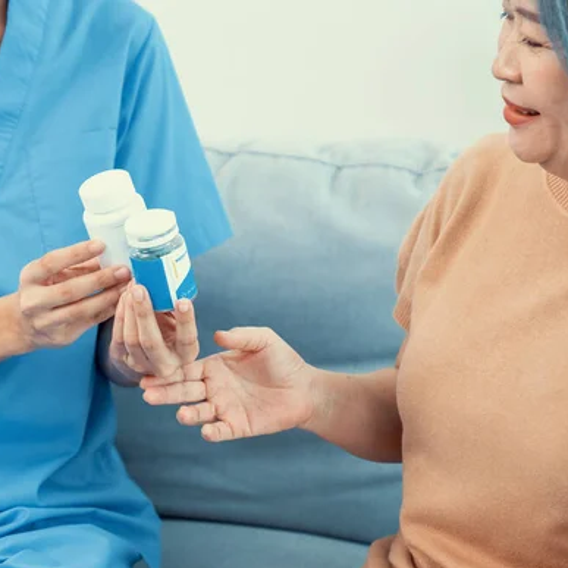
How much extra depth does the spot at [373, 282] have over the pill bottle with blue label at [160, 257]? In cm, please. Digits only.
48

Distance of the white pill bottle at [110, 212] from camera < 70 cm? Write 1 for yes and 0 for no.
0

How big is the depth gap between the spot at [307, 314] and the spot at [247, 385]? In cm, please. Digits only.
33

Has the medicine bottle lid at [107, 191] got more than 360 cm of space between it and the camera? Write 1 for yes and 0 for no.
0

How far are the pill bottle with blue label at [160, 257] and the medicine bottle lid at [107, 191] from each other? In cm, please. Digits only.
8

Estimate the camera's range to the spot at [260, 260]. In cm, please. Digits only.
200

